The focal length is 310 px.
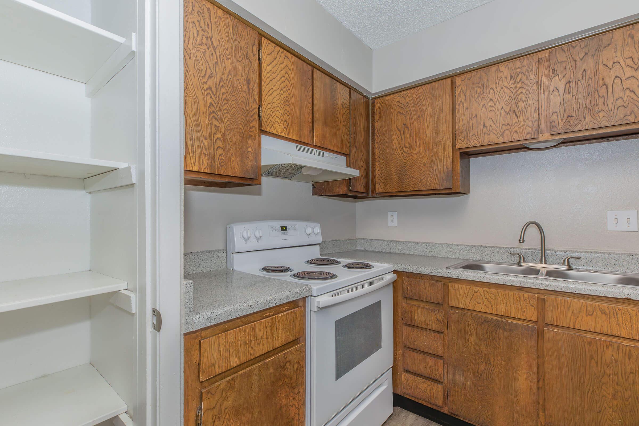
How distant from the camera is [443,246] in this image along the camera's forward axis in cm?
228

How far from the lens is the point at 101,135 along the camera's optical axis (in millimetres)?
1123

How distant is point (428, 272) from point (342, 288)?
0.61 m

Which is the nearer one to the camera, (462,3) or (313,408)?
(313,408)

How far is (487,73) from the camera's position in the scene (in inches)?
75.0

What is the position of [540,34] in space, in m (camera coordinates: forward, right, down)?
(1.72, 1.22, -0.99)

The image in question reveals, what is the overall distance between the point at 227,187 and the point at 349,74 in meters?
1.17

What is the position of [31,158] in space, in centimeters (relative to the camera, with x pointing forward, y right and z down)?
(77, -71, -13)

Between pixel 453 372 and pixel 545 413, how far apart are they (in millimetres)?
417

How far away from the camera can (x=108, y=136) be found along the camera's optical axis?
1.08 meters

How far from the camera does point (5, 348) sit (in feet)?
3.25

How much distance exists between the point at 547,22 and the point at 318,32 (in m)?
1.27

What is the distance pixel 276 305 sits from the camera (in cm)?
122

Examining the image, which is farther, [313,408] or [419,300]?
[419,300]

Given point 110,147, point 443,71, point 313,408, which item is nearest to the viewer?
point 110,147

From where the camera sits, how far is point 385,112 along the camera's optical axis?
7.69 feet

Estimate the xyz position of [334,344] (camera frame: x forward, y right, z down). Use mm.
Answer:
(1442, 68, 606)

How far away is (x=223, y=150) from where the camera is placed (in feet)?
4.65

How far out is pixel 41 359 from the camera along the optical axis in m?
1.06

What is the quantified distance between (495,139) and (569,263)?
833mm

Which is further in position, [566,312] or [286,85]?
[286,85]

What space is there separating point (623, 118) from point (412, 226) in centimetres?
134

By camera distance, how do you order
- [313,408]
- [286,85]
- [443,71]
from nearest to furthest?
[313,408]
[286,85]
[443,71]
